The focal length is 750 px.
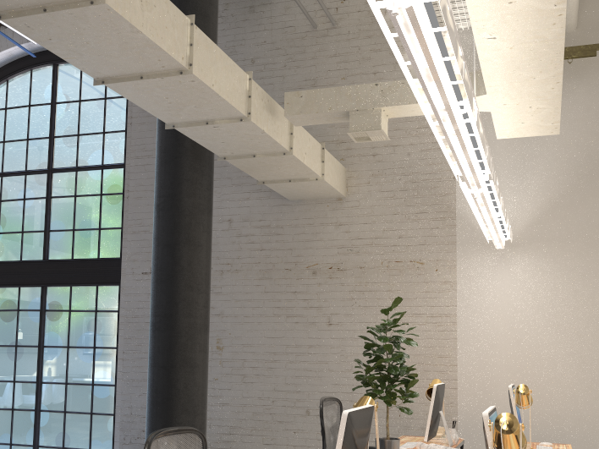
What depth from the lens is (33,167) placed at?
9203mm

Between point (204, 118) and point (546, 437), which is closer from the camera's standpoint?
point (204, 118)

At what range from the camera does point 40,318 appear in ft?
28.8

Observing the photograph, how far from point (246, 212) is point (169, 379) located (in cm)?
221

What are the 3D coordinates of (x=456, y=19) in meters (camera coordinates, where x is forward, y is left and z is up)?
(7.30, -1.49, 1.94)

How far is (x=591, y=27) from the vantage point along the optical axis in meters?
7.09

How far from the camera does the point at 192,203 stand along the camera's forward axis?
654cm

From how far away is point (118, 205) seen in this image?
28.6 feet

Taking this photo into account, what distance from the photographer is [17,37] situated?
9.18 m

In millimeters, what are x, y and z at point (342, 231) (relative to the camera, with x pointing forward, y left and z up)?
(7496, -425, -70)

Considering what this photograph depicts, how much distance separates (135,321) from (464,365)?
11.5 feet

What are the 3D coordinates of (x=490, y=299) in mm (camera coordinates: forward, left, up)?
(6937, -1763, -698)

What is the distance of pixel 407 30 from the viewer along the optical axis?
7.55ft

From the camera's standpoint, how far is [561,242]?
6.83 m

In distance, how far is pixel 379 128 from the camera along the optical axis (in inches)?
202

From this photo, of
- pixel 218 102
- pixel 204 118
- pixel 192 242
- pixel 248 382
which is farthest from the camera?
pixel 248 382

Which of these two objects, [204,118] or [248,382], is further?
[248,382]

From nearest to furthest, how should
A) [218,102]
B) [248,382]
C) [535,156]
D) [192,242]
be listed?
[218,102] → [192,242] → [535,156] → [248,382]

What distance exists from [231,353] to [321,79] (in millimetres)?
2971

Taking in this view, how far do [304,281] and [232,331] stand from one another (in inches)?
36.3

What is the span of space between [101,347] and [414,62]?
6797 mm

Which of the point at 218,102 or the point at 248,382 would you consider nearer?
the point at 218,102

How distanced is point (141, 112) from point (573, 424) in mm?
5487
